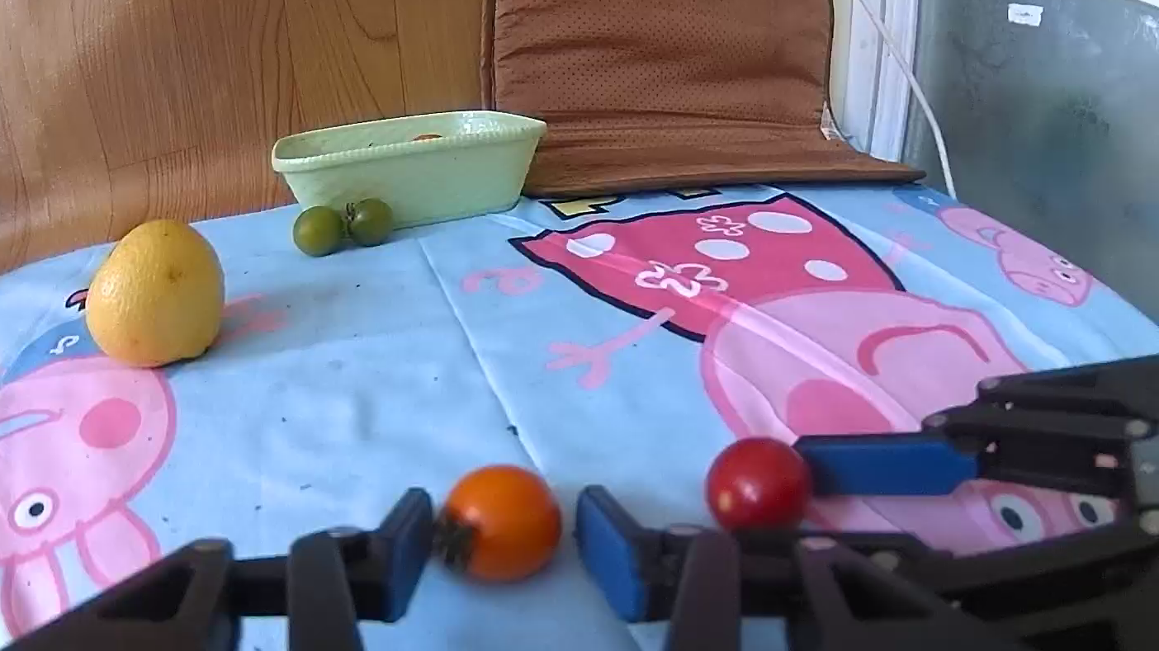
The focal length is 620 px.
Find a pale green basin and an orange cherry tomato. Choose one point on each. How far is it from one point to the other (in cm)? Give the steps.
Pale green basin: at (409, 170), depth ~ 33.8 cm
Orange cherry tomato: at (503, 521), depth ~ 13.9 cm
Gap in the image plane ~ 15.7 cm
Depth gap = 33.8 - 13.9 = 19.9 cm
Total distance = sqrt(gap in the image plane**2 + depth gap**2) = sqrt(15.7**2 + 19.9**2) = 25.3 cm
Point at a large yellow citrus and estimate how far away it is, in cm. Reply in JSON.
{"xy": [157, 294], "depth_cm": 20.7}
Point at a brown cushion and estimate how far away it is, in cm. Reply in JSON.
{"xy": [664, 42], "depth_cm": 48.4}
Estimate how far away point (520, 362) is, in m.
0.23
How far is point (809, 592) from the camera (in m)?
0.08
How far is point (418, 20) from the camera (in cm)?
44.2
